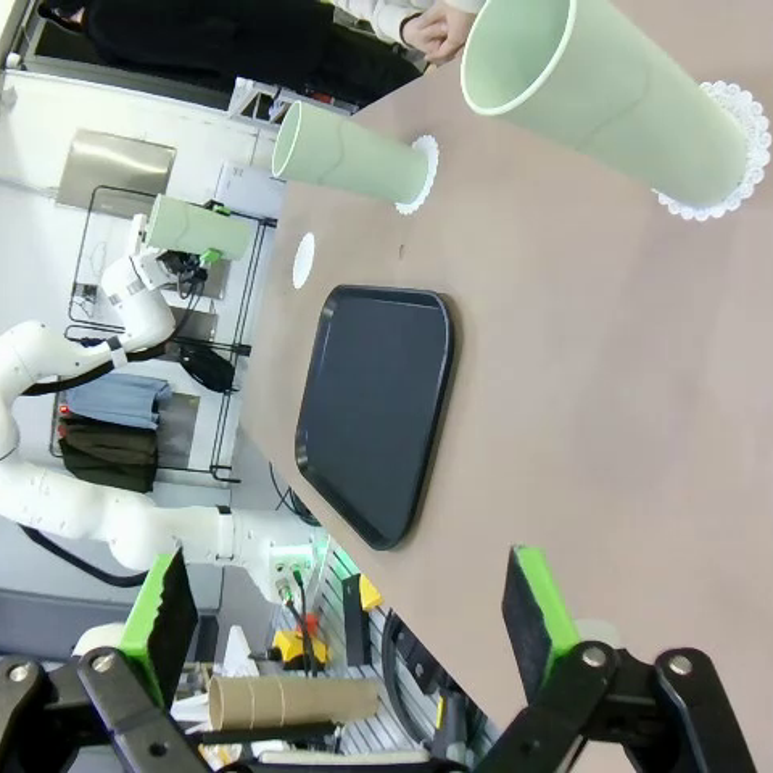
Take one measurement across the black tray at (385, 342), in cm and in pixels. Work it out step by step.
Real size ≈ 26.4 cm
Edges: (348, 521), (396, 289)
Apparent size = √((396 - 348)² + (521 - 289)²) = 237 px
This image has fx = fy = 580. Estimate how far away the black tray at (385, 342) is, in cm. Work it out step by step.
Distance = focal length × real size / apparent size = 580 × 26.4 / 237 = 64.6 cm
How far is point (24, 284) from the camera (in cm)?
380.0
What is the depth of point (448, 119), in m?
0.58
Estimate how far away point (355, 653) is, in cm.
87.9
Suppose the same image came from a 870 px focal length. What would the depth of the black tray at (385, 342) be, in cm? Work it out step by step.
Distance = focal length × real size / apparent size = 870 × 26.4 / 237 = 96.9 cm
